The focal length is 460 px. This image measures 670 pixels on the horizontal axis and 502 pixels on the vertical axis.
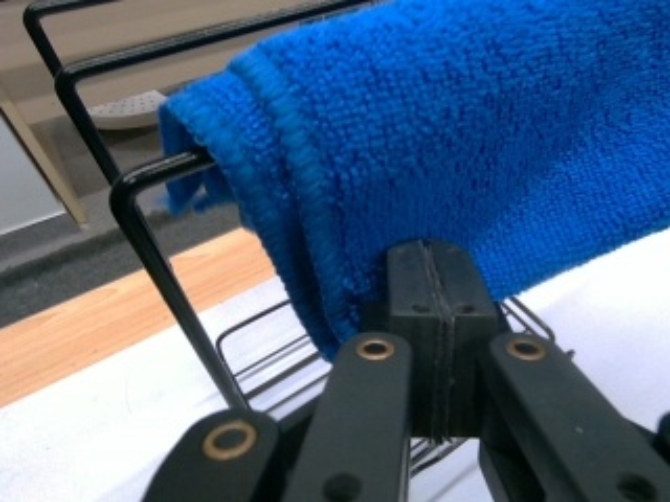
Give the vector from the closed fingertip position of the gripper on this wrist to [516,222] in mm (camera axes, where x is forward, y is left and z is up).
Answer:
(5, -28, 15)

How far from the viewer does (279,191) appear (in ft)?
0.33

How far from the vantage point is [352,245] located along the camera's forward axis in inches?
4.34

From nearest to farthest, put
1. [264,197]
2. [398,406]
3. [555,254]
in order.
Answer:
1. [398,406]
2. [264,197]
3. [555,254]

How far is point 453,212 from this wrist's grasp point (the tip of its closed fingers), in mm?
19

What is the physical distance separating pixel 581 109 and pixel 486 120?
0.03 metres

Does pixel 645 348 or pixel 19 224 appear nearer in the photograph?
pixel 645 348

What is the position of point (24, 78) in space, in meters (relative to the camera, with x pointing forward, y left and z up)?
(1.127, 0.721, 0.403)

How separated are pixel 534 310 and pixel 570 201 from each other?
270 mm

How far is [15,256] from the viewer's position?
131.2 centimetres

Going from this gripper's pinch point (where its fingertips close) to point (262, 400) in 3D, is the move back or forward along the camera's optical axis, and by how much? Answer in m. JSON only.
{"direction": "forward", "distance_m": 0.220}

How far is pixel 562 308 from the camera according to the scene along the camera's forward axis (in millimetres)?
367

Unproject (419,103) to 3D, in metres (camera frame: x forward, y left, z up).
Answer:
(0.102, -0.019, 0.034)

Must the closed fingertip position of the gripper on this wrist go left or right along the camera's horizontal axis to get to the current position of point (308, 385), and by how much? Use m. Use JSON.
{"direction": "left", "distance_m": 0.039}

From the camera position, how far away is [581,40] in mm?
108

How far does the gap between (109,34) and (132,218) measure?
1.30 meters

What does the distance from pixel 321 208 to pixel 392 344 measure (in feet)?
0.14

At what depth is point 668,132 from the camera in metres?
0.12

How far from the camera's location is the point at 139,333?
401 mm

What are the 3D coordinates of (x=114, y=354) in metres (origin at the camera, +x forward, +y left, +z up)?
(0.368, 0.170, -0.080)

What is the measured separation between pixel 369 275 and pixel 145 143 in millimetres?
1752

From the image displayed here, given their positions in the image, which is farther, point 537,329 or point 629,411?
point 537,329

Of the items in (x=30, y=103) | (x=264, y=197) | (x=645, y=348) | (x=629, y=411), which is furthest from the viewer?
(x=30, y=103)

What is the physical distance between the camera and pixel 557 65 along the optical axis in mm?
108

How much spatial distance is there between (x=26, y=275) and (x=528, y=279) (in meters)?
1.43

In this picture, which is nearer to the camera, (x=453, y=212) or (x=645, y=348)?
(x=453, y=212)

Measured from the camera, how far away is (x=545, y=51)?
10.6cm
